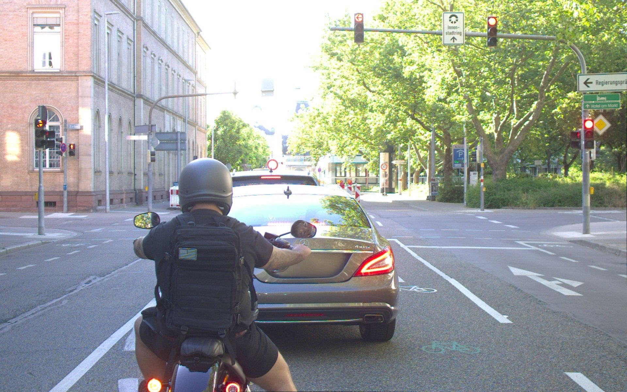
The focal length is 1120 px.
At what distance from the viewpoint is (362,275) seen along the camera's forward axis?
9220mm

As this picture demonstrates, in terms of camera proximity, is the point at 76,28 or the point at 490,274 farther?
the point at 76,28

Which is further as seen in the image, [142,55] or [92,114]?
[142,55]

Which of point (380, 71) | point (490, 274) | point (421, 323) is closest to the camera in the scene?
point (421, 323)

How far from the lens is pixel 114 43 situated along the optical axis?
2025 inches

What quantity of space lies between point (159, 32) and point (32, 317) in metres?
53.0

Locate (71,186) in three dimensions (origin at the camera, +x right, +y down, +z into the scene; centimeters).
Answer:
(-1041, -25, 4843)

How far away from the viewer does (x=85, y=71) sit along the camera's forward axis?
4821 cm

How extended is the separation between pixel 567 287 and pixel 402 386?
8.31m

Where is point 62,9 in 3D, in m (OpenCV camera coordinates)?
(-10.75, -7.83, 48.30)

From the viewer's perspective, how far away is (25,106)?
48352mm

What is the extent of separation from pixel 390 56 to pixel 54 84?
3062cm

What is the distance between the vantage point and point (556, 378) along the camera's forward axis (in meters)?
8.57

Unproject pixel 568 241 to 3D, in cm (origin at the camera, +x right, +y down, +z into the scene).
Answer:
(635, 121, 2766)

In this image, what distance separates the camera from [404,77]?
227ft

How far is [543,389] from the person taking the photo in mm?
8164

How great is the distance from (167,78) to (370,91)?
53.5ft

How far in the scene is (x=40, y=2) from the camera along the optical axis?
48.3 meters

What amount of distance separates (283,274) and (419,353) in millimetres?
4613

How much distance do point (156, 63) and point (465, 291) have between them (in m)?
50.3

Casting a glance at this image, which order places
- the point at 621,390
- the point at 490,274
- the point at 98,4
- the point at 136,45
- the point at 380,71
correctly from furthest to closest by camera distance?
the point at 380,71, the point at 136,45, the point at 98,4, the point at 490,274, the point at 621,390

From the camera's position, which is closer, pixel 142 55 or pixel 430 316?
pixel 430 316

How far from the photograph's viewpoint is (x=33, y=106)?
1904 inches
